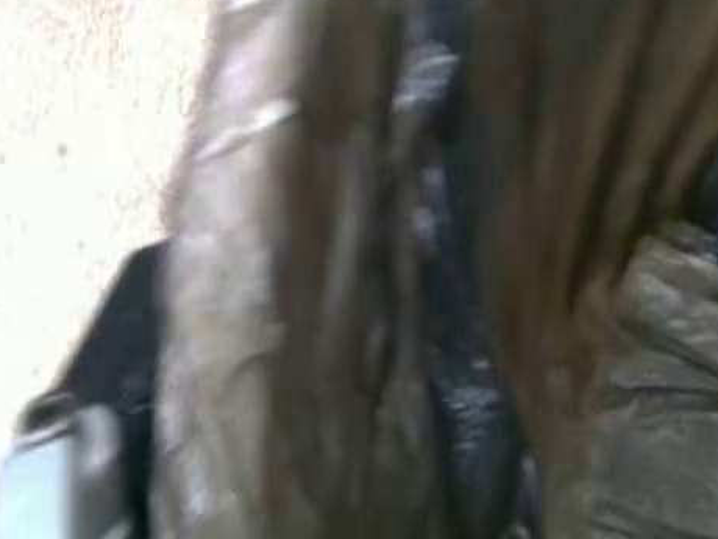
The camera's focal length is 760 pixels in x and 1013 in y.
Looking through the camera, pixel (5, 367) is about 33.7 cm away.
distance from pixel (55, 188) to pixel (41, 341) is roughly 5.2 cm
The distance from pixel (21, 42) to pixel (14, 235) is 7.6 cm.
